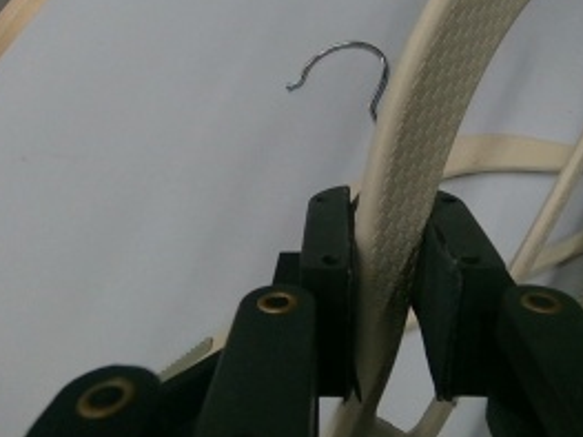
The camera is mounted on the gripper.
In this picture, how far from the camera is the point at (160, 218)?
approx. 24.9 centimeters
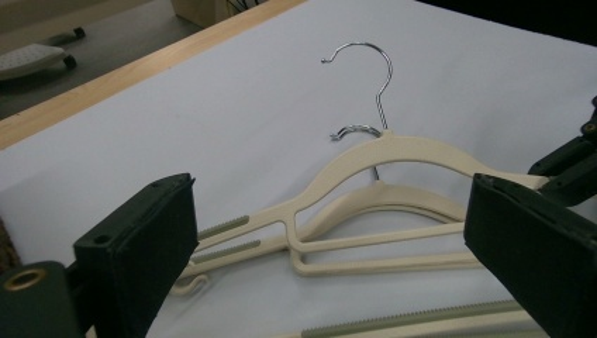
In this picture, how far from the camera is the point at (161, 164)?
approx. 29.8 centimeters
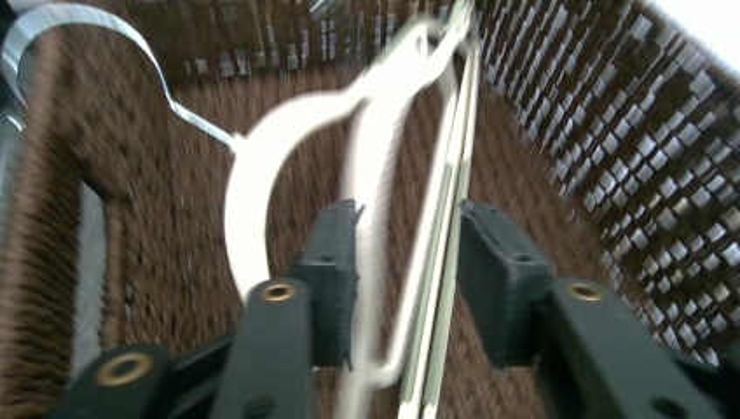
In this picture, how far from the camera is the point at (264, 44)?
approx. 27.6 centimeters
